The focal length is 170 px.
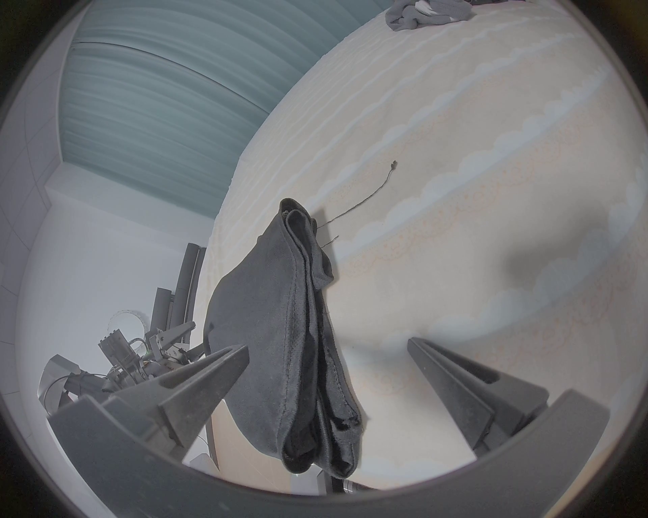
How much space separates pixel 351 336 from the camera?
0.105 m

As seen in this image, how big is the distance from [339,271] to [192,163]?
209.1 cm

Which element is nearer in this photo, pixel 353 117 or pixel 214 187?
pixel 353 117

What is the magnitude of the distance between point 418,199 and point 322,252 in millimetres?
82

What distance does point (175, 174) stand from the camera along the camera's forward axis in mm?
1429

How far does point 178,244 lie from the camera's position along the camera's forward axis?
5.914 ft

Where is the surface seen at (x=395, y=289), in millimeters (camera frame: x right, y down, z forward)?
(41, 18, 96)

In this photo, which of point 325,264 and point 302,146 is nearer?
point 325,264

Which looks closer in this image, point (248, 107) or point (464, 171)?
point (464, 171)

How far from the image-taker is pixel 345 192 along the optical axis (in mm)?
151

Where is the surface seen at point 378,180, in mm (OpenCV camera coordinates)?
(43, -62, 127)

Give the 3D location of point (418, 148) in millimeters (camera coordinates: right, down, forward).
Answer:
(70, -82, 107)

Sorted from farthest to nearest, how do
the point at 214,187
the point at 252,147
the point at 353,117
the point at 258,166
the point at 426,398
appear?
the point at 214,187 > the point at 252,147 > the point at 258,166 > the point at 353,117 > the point at 426,398

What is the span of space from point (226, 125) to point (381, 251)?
178.6cm

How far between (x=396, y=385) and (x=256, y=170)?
55.8 centimetres

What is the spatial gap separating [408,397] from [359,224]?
115 mm

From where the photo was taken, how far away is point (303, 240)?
5.82 inches

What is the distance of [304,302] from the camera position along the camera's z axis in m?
0.131

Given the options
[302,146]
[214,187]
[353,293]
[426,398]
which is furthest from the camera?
[214,187]

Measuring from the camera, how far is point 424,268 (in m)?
0.087

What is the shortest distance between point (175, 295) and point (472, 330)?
2.300 meters

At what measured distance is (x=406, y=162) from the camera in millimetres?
111

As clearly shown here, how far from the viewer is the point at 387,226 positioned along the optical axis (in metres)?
0.111
